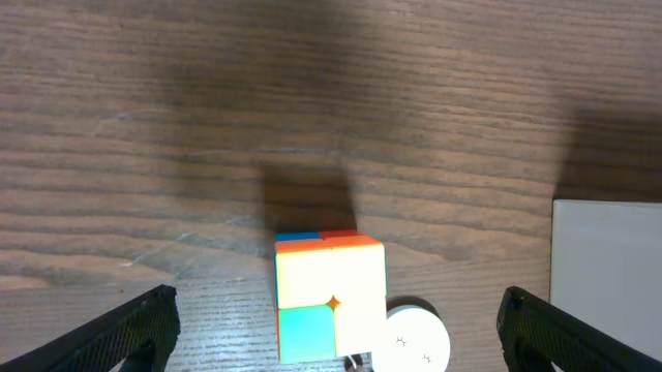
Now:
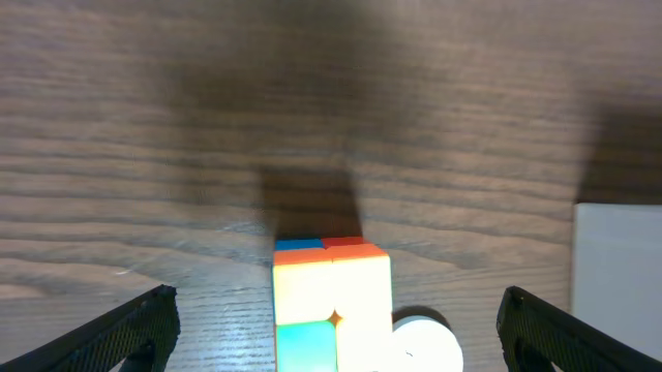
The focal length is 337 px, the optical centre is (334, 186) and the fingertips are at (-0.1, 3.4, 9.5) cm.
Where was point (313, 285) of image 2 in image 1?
[313, 272]
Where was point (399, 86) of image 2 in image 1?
[391, 88]
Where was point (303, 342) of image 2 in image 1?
[304, 325]
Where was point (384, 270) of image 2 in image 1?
[378, 259]
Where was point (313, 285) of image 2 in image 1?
[314, 272]
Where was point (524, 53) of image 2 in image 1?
[507, 59]
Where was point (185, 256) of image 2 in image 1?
[188, 248]
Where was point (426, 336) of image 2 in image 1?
[417, 324]
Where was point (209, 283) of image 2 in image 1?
[211, 274]
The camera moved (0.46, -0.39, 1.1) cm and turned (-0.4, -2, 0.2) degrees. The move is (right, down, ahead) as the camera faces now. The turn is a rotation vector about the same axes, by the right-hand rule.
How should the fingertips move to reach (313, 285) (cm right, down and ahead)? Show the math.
Same point in image 1: (313, 272)
Lens distortion: small
Corrected for the turn = (313, 272) rotated by (0.4, 2, -0.2) degrees = (325, 269)
Shift in y = 269 - 285 = -16 px
Pixels from centre = 269 - 186 = 83 px
Depth = (focal length × move down - pixels from centre × move ahead) / shift = (337 × (-0.39) - 83 × 1.1) / (-16) = (-131.43 - 91.3) / (-16) = -222.73 / (-16) = 13.9 cm
Right of the camera = (x - centre x) × depth / focal length = (313 - 334) × 13.9 / 337 = -0.9 cm
Down from the camera = (y - centre y) × depth / focal length = (285 - 186) × 13.9 / 337 = 4.1 cm
Offset = (right, down, depth) - fingertips = (-0.9, 4.1, 13.9) - (-0.1, 3.4, 9.5) = (-0.8, 0.7, 4.4) cm
Between the fingers? no
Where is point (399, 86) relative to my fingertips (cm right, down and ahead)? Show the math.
Same point in image 1: (391, 88)
Lens distortion: small
Corrected for the turn = (391, 88) rotated by (0.4, 2, -0.2) degrees = (403, 85)
Shift in x = 403 - 399 = 4 px, too small to triangulate
Depth by eye ≈ 19.4 cm
Right of the camera = (x - centre x) × depth / focal length = (399 - 334) × 19.4 / 337 = 3.7 cm
Down from the camera = (y - centre y) × depth / focal length = (86 - 186) × 19.4 / 337 = -5.8 cm
Offset = (right, down, depth) - fingertips = (3.7, -5.8, 19.4) - (-0.1, 3.4, 9.5) = (3.8, -9.2, 9.9) cm
Between the fingers? no
